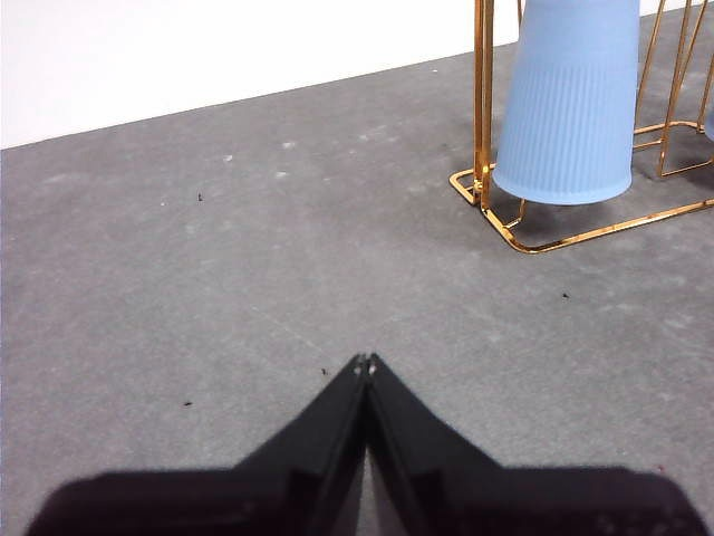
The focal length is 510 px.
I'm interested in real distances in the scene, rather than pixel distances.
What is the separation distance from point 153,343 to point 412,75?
0.511m

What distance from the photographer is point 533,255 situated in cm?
33.1

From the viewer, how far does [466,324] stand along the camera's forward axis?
288 mm

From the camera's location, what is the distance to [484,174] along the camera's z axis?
14.48 inches

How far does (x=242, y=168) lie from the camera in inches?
19.83

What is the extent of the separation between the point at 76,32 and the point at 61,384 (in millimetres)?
491

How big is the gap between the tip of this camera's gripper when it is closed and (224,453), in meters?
0.141

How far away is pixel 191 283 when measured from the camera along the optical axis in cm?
35.6

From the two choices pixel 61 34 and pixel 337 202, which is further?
pixel 61 34

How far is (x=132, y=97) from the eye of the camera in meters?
0.653

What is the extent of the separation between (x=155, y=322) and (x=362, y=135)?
0.300 meters

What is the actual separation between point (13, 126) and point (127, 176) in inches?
9.51

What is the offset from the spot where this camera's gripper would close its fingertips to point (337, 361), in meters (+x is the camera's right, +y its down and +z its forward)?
(-0.015, 0.024, 0.146)

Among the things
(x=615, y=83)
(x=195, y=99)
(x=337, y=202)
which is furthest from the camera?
(x=195, y=99)

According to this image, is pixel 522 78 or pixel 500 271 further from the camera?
pixel 500 271

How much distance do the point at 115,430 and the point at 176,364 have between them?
0.047 metres

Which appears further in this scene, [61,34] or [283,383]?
[61,34]

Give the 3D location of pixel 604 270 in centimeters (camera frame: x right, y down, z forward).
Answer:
(14.5, 0.1, 31.0)

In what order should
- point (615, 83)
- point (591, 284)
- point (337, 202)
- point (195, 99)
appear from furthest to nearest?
1. point (195, 99)
2. point (337, 202)
3. point (591, 284)
4. point (615, 83)

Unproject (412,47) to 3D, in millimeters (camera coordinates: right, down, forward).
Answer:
(66, -310, 712)

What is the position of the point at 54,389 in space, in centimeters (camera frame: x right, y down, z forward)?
(-17.6, 6.8, 28.9)

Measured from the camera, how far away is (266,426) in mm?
250

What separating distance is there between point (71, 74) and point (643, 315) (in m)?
0.668

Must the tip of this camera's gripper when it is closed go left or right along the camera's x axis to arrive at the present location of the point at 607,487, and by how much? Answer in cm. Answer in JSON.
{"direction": "right", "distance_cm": 2.6}

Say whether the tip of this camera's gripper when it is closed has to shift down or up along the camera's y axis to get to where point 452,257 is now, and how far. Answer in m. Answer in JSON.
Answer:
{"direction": "up", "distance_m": 0.035}

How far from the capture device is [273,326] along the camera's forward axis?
30.8 centimetres

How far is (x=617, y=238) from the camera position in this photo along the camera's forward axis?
1.095 ft
